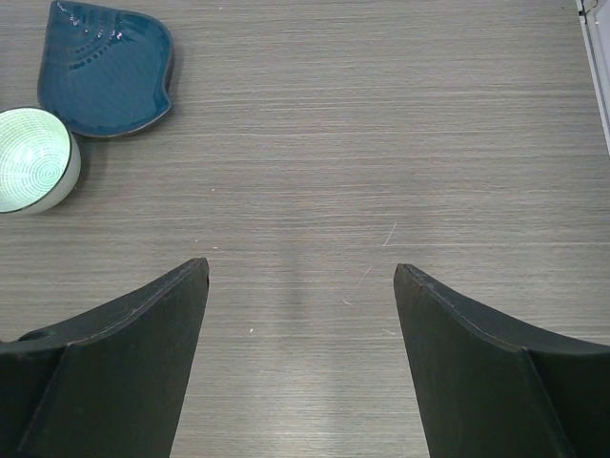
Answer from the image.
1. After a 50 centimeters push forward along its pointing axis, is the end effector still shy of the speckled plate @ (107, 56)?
No
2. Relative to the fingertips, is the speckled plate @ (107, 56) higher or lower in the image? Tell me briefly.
In the image, the speckled plate @ (107, 56) appears higher than the fingertips.
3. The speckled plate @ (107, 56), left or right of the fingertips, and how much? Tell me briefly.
Something like 23.2 centimeters to the left.
